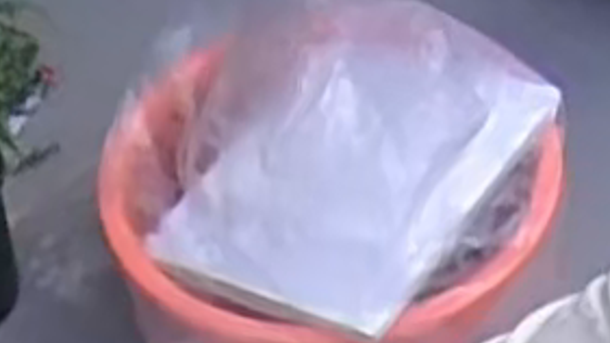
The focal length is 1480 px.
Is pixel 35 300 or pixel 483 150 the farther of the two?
pixel 35 300

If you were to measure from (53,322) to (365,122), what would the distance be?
0.618 metres

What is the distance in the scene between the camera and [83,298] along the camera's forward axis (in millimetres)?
2060

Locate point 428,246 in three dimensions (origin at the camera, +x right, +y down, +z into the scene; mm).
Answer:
(133, 80, 1586)

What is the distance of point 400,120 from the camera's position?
63.79 inches

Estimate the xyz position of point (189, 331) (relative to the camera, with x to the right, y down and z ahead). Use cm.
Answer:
(-12.5, 17.3, 161.4)

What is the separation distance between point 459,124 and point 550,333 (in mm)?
1279

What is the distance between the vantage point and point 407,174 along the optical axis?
5.297ft

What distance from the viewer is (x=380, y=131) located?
5.319 ft

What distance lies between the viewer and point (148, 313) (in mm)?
1699

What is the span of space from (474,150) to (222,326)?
0.348 meters

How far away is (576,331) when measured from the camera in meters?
0.380

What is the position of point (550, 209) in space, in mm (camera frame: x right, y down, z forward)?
(297, 46, 1785)

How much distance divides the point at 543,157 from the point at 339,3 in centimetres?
31.0

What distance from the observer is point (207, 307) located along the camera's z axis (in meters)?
1.605

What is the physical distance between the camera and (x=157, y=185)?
1812 millimetres

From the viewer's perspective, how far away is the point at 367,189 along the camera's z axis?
5.320 feet

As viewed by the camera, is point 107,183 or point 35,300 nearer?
point 107,183

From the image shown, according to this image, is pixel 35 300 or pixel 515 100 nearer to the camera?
pixel 515 100

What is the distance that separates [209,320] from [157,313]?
10.0 cm

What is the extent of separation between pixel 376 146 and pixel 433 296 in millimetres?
175
